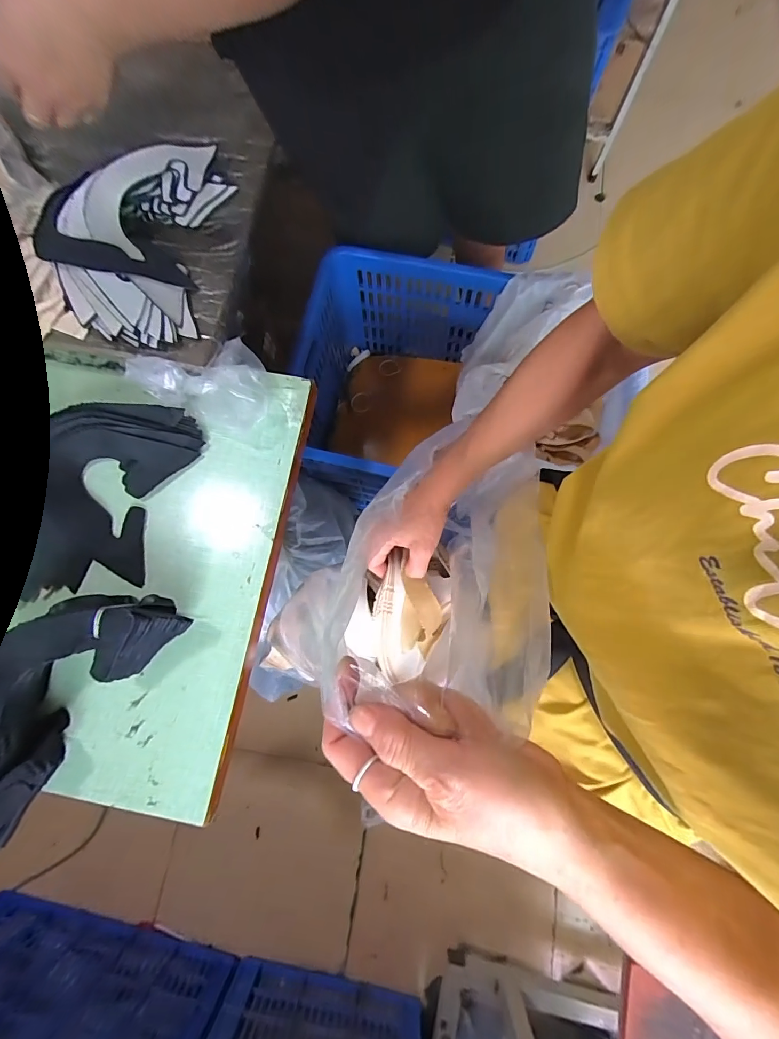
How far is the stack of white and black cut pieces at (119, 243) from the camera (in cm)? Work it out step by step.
Opposite edges: (159, 142), (157, 349)
Real size ≈ 25.5 cm
Size in pixels = √((159 − 157)² + (349 − 142)²) = 207 px
Focal length ≈ 410 px
Distance from the camera = focal length × real size / size in pixels = 410 × 25.5 / 207 = 50.5 cm
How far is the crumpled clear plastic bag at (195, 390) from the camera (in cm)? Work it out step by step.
Opposite edges: (130, 380), (258, 359)
Real size ≈ 15.9 cm
Size in pixels = √((258 − 130)² + (380 − 359)²) = 130 px
Distance from the camera = focal length × real size / size in pixels = 410 × 15.9 / 130 = 50.1 cm
